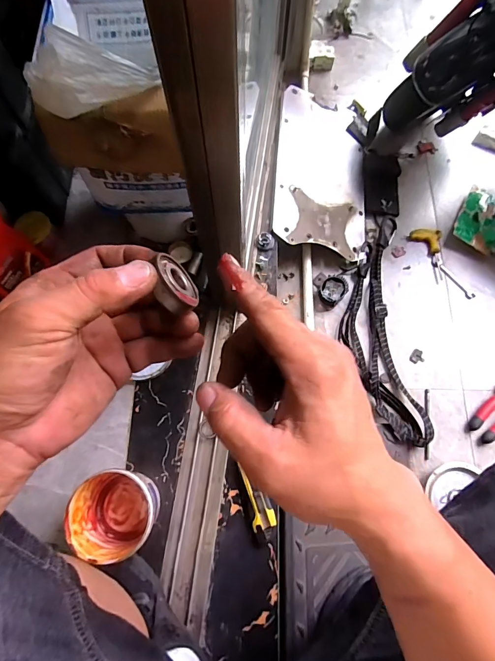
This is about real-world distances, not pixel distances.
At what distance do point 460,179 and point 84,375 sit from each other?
113.9 centimetres

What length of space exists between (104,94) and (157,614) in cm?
65.6

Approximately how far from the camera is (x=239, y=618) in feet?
1.88

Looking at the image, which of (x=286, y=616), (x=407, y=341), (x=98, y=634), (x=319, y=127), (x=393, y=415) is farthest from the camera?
(x=319, y=127)

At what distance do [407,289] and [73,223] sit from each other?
74.6 centimetres

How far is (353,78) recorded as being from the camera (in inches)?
40.32

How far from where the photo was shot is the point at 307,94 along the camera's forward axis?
2.975 feet

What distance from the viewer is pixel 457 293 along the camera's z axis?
829 mm

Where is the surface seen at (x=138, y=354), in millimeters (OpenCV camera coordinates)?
(-77, 17, 259)

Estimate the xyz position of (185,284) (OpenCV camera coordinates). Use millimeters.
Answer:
(-40, -30, 237)

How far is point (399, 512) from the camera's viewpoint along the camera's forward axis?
8.01 inches

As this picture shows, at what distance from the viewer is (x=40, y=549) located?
0.963ft

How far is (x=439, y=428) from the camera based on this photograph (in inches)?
29.01

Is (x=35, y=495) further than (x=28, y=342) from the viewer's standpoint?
Yes

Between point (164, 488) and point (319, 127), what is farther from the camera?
point (319, 127)

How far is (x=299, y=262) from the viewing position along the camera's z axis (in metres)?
0.84

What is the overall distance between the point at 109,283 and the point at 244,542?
21.89 inches

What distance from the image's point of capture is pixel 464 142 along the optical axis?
3.237 ft

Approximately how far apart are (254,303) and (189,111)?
19.1 centimetres

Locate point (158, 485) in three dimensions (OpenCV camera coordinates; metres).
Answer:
(-0.152, 0.264, 0.631)

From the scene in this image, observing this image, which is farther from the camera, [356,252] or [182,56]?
[356,252]

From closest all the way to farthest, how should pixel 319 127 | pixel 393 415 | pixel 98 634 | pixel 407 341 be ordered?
1. pixel 98 634
2. pixel 393 415
3. pixel 407 341
4. pixel 319 127

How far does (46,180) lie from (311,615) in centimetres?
90.5
